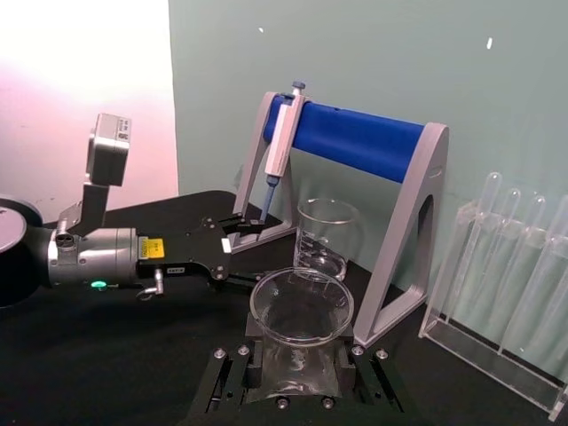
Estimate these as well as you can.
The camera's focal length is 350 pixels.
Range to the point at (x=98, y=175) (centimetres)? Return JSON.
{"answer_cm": 25.5}
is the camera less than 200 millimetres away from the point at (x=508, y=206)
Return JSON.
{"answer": false}
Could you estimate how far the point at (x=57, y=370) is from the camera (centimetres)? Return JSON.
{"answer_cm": 36.8}
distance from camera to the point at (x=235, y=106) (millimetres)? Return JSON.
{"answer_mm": 787}
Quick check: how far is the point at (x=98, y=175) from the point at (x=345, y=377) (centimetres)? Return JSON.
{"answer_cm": 21.7}
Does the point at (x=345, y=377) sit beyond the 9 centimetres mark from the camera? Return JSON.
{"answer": true}
